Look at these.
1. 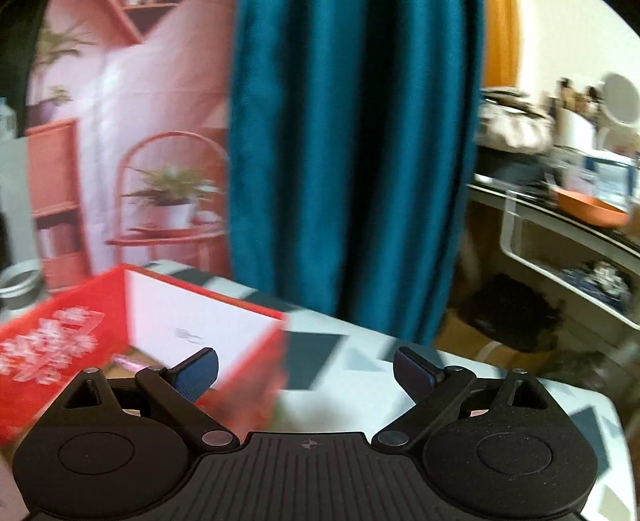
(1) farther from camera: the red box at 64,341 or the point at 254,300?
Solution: Probably the point at 254,300.
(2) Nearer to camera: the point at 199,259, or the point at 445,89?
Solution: The point at 445,89 is nearer the lens.
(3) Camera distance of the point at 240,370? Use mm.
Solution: Approximately 194 millimeters.
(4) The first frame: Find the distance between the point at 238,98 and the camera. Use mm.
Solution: It's 412 millimeters away.
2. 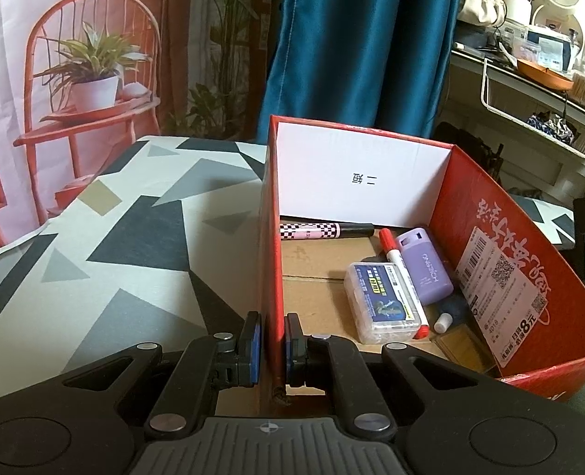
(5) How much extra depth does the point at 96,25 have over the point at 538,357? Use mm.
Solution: Just about 454 millimeters.
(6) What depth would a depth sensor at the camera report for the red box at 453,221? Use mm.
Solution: About 372 millimeters.
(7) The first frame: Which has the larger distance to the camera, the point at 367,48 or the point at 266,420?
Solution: The point at 367,48, by depth.
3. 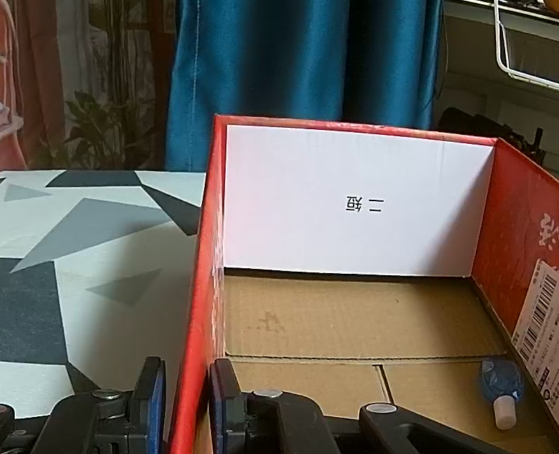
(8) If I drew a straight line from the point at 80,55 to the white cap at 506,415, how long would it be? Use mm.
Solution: Straight line: 1088 millimeters.
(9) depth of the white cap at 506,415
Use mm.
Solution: I'd estimate 280 millimeters.
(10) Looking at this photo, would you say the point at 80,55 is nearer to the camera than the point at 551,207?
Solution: no
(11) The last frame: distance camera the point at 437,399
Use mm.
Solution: I'd say 303 millimeters.
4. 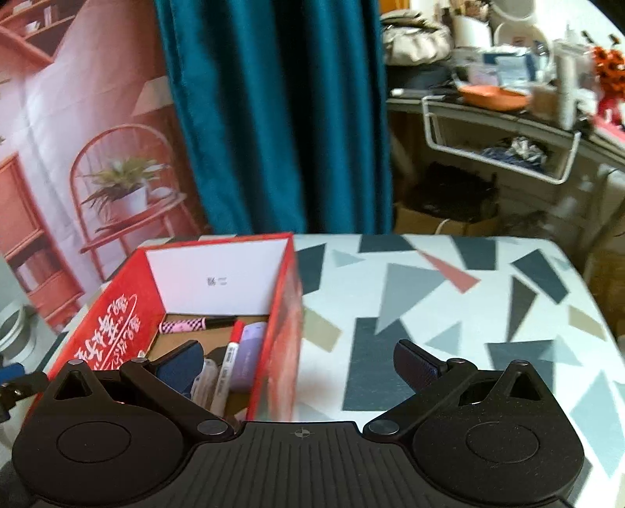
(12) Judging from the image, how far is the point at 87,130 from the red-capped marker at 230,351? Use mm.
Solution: 917 millimeters
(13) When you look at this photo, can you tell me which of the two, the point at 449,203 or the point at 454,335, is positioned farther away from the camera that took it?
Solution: The point at 449,203, by depth.
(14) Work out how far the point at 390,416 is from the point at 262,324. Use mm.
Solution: The distance is about 318 millimeters.
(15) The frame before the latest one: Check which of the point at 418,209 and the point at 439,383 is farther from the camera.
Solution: Farther: the point at 418,209
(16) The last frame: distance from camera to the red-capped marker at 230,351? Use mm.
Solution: Maybe 354 millimeters.
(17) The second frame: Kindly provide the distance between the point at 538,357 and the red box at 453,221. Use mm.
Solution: They're about 200 millimeters apart.
